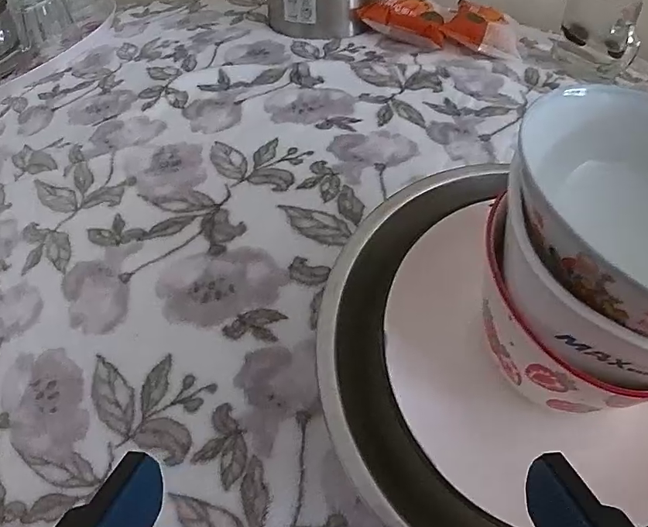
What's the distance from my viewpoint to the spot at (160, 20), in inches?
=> 21 in.
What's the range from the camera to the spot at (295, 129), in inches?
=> 15 in.
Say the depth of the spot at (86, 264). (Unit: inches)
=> 12 in.
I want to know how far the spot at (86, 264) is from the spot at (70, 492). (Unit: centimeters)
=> 15 cm.
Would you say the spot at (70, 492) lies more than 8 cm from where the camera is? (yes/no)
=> Yes.
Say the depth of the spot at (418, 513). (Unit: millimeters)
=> 152 mm.
